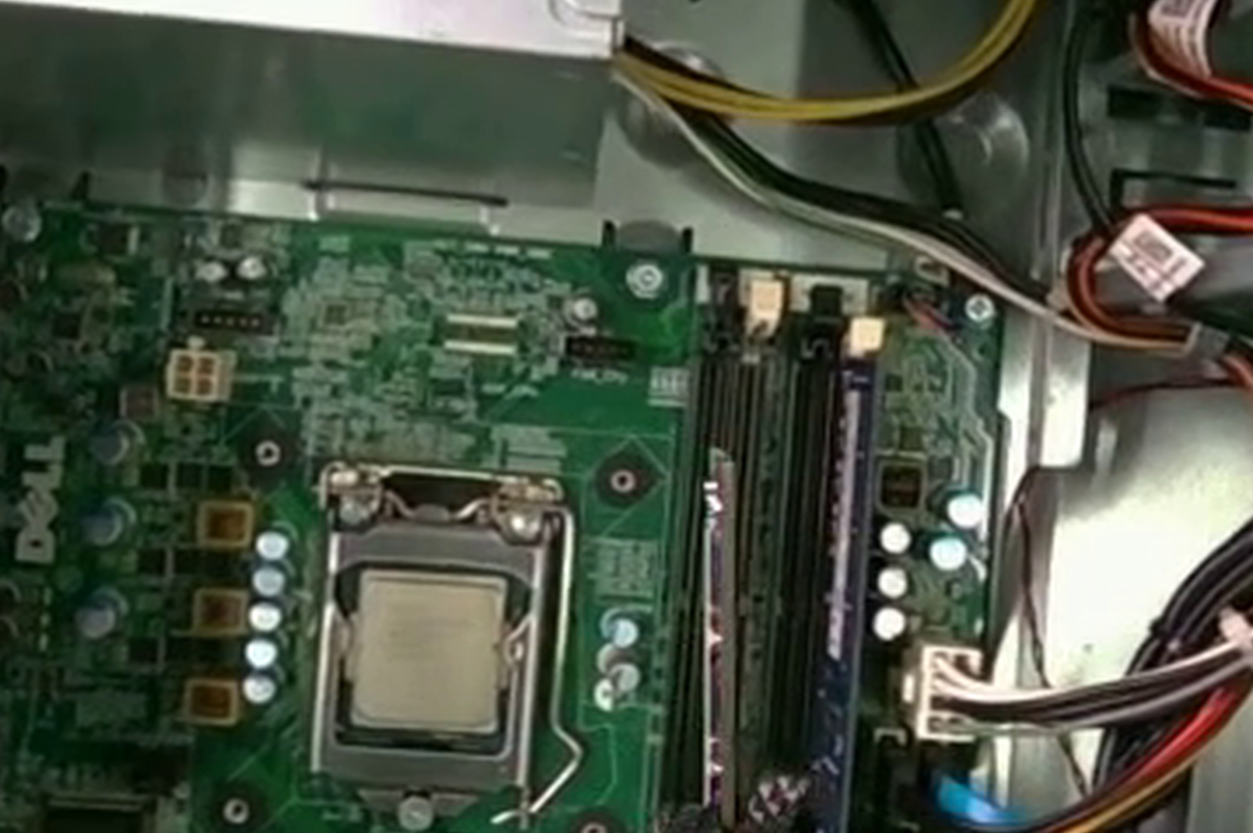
to get centred horizontally in the frame, the green motherboard at (292, 666) needs to go right.
The position of the green motherboard at (292, 666), relative to the CPU socket at (449, 561) in the camera's left/right, up/down and forward/back directions, is 3cm left, 2cm down and 0cm forward.
